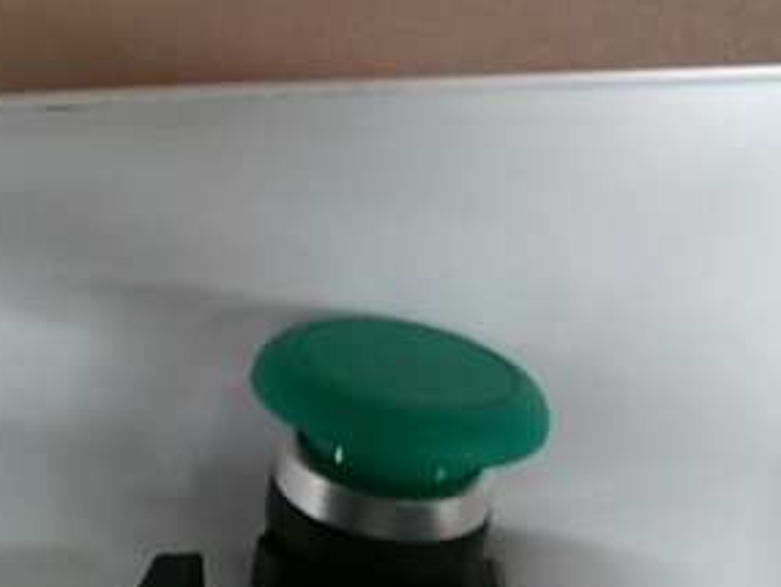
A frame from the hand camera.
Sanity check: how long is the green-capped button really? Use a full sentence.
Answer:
Tip to tip, the green-capped button measures about 1.5 inches.
